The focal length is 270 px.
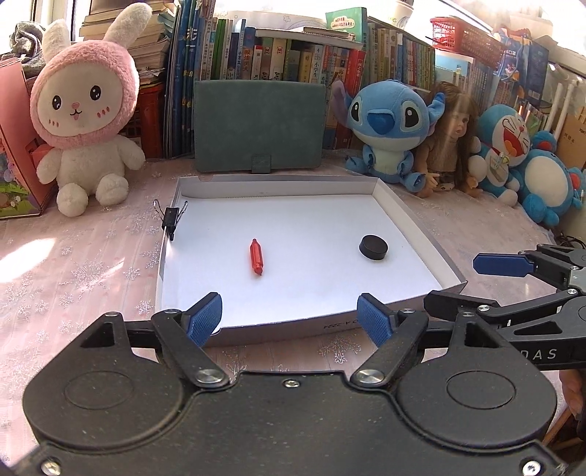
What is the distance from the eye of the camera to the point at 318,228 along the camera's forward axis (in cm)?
33.9

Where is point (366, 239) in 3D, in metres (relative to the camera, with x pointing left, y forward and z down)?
(-0.089, 0.318, 0.010)

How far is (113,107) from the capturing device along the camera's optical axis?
26.8cm

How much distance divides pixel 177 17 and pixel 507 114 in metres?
0.714

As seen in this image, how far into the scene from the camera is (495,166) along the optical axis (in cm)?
49.8

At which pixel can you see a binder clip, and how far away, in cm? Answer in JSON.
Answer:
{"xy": [171, 217], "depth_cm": 26.6}

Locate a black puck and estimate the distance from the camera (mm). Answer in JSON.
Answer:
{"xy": [374, 248], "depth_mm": 307}

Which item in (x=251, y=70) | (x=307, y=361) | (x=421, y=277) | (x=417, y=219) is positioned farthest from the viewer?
(x=251, y=70)

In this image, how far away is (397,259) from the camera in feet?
1.032

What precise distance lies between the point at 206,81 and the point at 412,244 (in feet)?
1.250

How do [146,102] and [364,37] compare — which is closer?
[146,102]

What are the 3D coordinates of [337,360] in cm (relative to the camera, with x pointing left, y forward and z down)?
(-3.8, 20.6, 10.7)

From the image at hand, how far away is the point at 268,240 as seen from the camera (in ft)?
1.020

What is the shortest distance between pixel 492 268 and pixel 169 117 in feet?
1.661

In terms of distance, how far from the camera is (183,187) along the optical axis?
342 millimetres

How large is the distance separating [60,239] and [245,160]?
0.305 metres

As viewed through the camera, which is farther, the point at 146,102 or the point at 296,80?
the point at 296,80

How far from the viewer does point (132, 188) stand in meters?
0.354

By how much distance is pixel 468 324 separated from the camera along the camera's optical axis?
0.080m

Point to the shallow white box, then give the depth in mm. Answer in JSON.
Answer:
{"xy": [418, 227], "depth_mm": 331}
